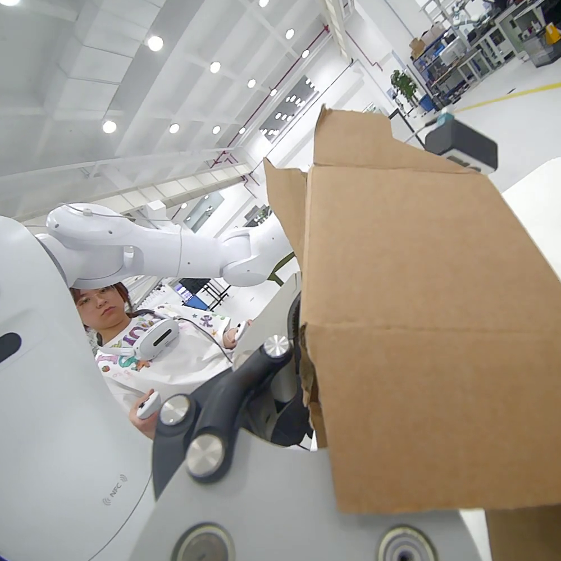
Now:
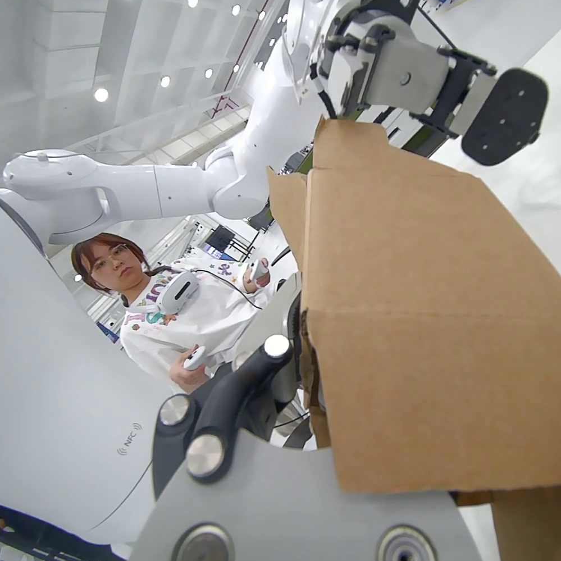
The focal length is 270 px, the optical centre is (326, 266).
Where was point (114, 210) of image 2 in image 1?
[136, 266]
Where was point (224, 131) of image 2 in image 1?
[219, 181]
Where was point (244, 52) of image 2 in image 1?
[252, 119]
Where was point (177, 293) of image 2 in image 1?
[156, 340]
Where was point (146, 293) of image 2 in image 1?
[123, 335]
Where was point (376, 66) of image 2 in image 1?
hidden
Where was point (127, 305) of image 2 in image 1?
[100, 344]
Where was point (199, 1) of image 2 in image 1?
[220, 69]
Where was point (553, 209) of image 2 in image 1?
hidden
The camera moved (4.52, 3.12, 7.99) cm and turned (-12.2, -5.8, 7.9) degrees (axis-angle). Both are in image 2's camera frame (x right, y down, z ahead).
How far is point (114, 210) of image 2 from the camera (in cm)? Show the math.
Match in image 1: (136, 266)
Lens distortion: too large to triangulate
Depth ≈ 41.6 cm
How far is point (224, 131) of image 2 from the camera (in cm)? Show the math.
Match in image 1: (219, 181)
Lens distortion: small
Corrected for the turn = (219, 181) rotated by (12.2, 5.8, -7.9) degrees = (227, 132)
Shift in x = 227 - 224 = 3 px, too small to triangulate
Depth ≈ 576.8 cm
